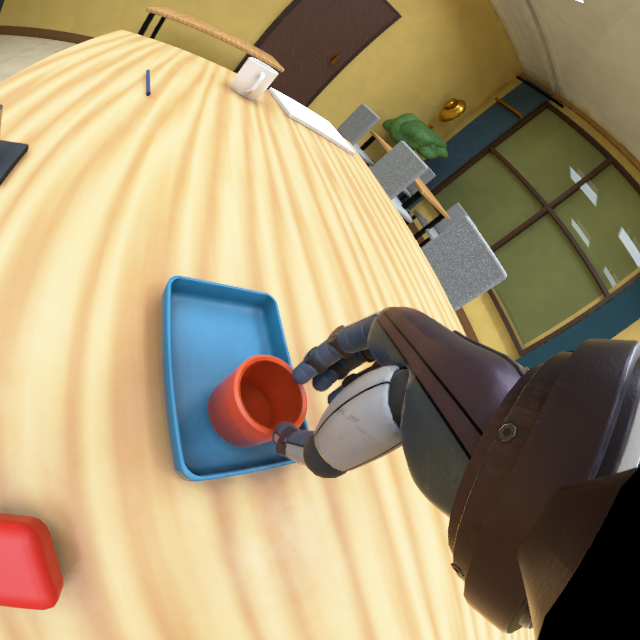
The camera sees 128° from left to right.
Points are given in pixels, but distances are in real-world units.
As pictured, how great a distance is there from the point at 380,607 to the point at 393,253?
1.863 ft

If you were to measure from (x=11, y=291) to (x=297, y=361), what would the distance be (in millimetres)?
226

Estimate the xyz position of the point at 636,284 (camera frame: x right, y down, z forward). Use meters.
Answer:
(3.433, -0.385, 1.693)

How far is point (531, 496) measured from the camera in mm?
25

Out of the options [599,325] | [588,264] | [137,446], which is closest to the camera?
[137,446]

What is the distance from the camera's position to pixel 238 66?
7.517 feet

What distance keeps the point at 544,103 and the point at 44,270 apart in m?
5.25

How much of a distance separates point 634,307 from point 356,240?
139.43 inches

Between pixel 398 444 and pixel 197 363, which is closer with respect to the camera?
pixel 398 444

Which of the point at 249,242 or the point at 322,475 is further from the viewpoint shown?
the point at 249,242

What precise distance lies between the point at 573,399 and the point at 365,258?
1.429 ft

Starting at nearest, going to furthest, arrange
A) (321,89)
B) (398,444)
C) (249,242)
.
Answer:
(398,444)
(249,242)
(321,89)

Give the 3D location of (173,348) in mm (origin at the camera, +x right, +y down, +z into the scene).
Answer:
(-95, 18, 167)

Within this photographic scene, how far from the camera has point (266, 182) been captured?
1.206ft

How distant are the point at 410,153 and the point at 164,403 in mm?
2507

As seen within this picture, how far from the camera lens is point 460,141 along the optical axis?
3450 millimetres

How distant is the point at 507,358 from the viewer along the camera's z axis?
2.42 inches

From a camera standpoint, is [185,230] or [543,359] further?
[543,359]

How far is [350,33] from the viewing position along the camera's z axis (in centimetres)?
213.8

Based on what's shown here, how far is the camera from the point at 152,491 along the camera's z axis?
0.12m

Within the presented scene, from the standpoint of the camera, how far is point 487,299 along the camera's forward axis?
3268 millimetres

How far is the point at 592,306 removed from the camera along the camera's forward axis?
7.093 ft

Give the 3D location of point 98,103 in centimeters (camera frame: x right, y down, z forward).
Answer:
(-28.7, -28.1, 21.2)
